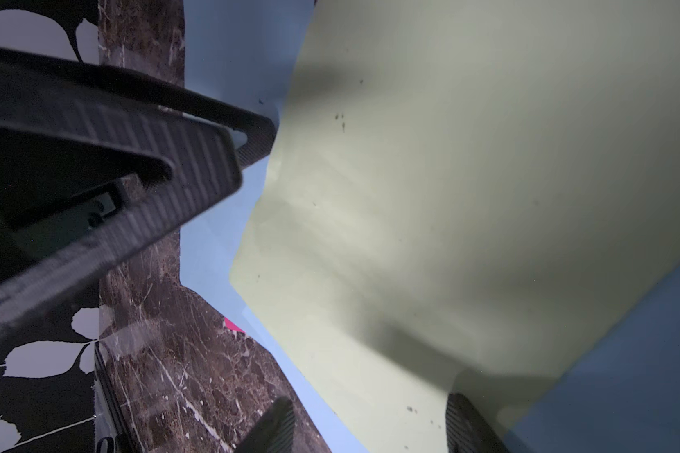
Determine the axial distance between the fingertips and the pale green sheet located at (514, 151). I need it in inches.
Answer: about 0.6 inches
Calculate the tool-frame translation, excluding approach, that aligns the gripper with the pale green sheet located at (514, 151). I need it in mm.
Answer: 39 millimetres right, 77 millimetres up
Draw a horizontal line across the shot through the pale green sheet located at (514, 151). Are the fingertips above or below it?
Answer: below
